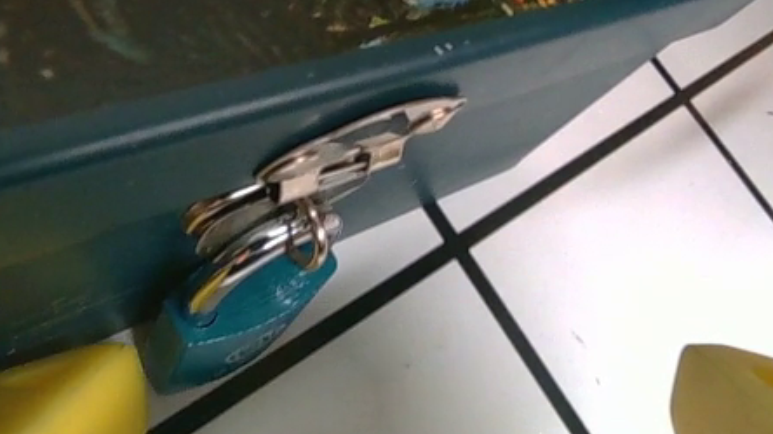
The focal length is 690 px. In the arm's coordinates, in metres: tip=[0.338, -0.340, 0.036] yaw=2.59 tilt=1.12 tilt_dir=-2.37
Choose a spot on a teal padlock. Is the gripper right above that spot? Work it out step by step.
Teal padlock: at (242, 314)
Going straight down, the gripper lands at: (335, 415)
Offset right in the picture ≈ -0.023 m
Offset up in the picture ≈ 0.006 m
Picture right, in the arm's axes = (cos(yaw), sin(yaw)) = (cos(2.59), sin(2.59)) = (-0.852, 0.524)
Picture up, in the arm's axes = (-sin(yaw), cos(yaw)) = (-0.524, -0.852)
Move = offset right × picture right + offset up × picture up = -0.023 × (-0.852, 0.524) + 0.006 × (-0.524, -0.852) = (0.016, -0.017) m
New position = tip + move = (0.338, -0.340) + (0.016, -0.017) = (0.354, -0.357) m
Distance to move = √(0.016² + (-0.017)²) = 0.023 m
Lined up (within 0.02 m)? 0.023 ≥ 0.02, so no
